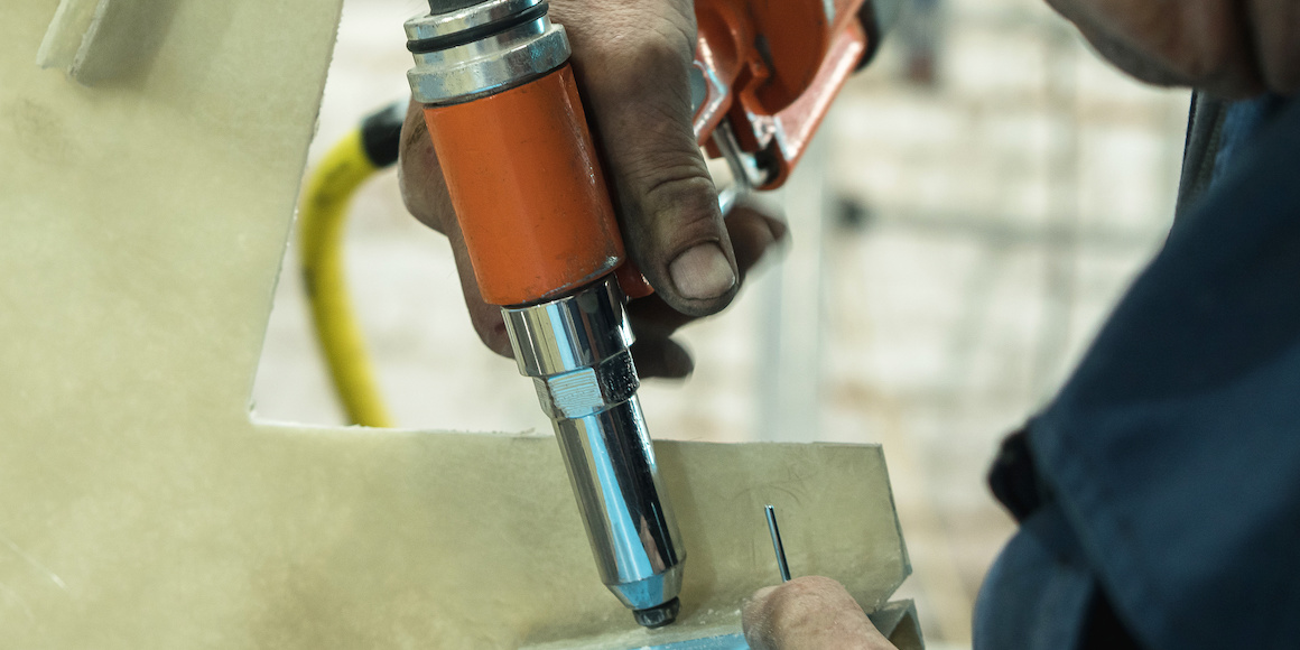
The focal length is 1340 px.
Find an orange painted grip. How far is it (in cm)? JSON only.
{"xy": [528, 188], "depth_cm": 30.5}
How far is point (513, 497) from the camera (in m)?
0.38
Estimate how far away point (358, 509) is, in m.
0.38
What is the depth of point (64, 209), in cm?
38.1
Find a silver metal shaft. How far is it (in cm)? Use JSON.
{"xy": [603, 440], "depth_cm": 32.9}
